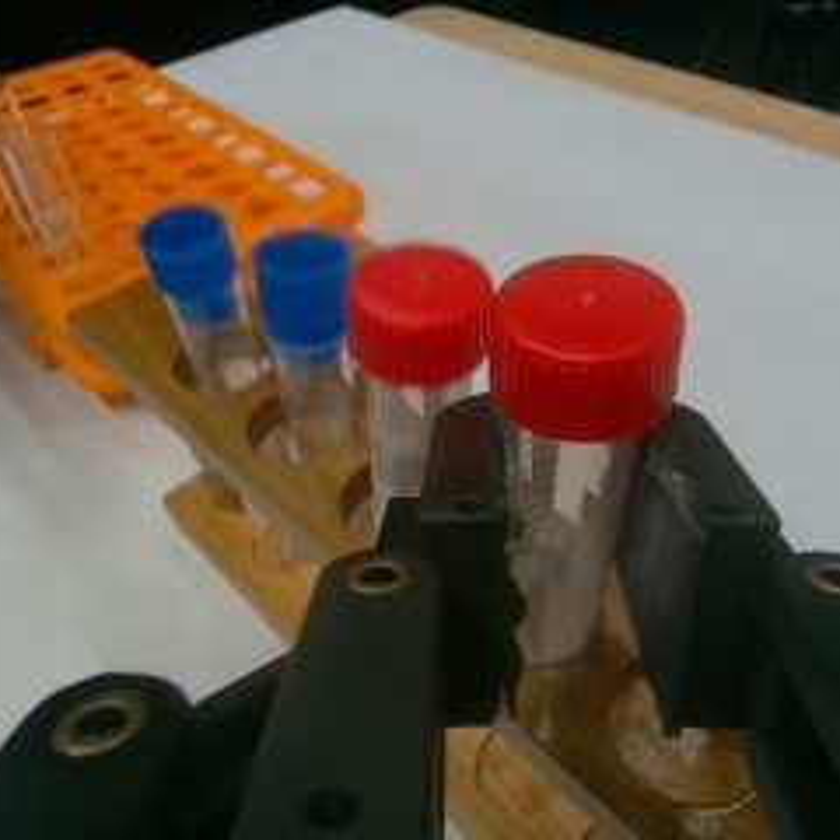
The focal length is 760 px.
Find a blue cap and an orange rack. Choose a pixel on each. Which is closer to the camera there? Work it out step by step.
Blue cap: pixel (302, 257), depth ≈ 12.2 cm
Orange rack: pixel (159, 148), depth ≈ 33.7 cm
Comparison: 12.2 < 33.7
Closer: blue cap
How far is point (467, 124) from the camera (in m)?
0.449
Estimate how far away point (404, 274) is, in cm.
10.6
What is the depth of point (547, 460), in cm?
7.4
